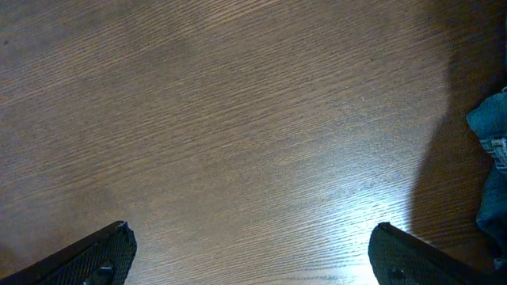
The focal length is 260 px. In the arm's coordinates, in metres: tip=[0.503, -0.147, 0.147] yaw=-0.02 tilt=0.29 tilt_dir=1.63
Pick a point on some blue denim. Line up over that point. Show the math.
Blue denim: pixel (486, 119)
Where the gripper would land: (255, 156)
Error right in the picture ≈ 0.200 m
Error up in the picture ≈ 0.038 m
Picture right, in the arm's axes = (cos(yaw), sin(yaw)) = (cos(-0.02), sin(-0.02)) = (1.000, -0.020)
Picture up, in the arm's axes = (-sin(yaw), cos(yaw)) = (0.020, 1.000)
Move = error right × picture right + error up × picture up = 0.200 × (1.000, -0.020) + 0.038 × (0.020, 1.000) = (0.201, 0.034) m
New position = tip + move = (0.503, -0.147) + (0.201, 0.034) = (0.704, -0.113) m
Length of the move = √(0.201² + 0.034²) = 0.204 m
Lined up to begin with (within 0.02 m)? 0.204 ≥ 0.02, so no
